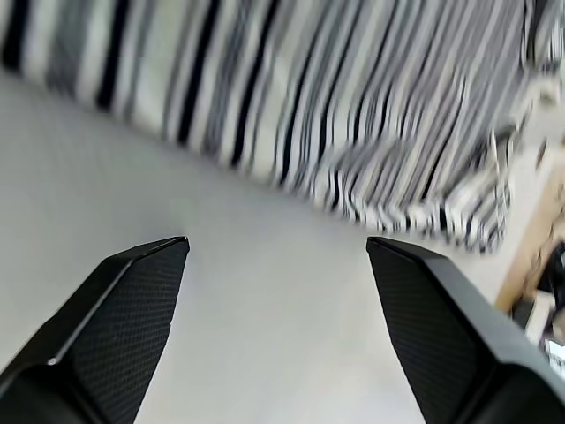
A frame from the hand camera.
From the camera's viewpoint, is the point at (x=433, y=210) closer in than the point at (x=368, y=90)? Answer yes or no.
No
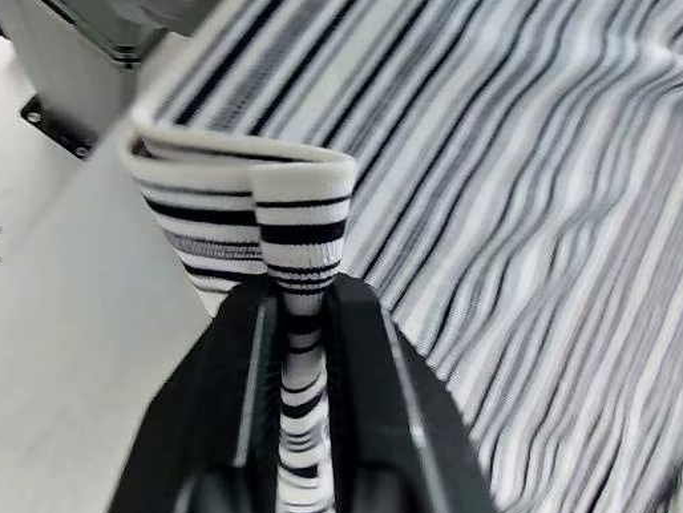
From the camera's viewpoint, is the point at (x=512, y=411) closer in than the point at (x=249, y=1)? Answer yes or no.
No
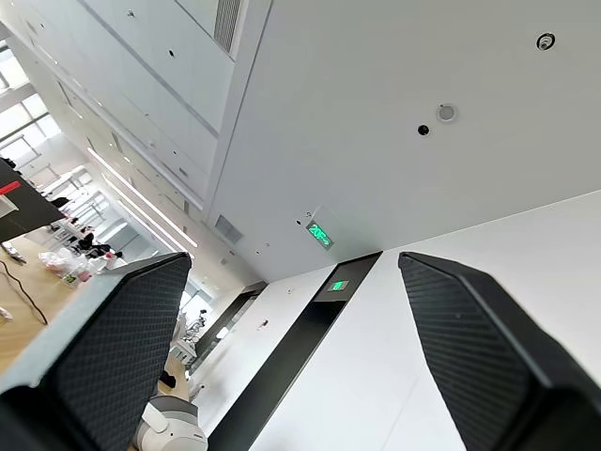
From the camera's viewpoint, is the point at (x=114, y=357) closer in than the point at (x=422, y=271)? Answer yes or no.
Yes
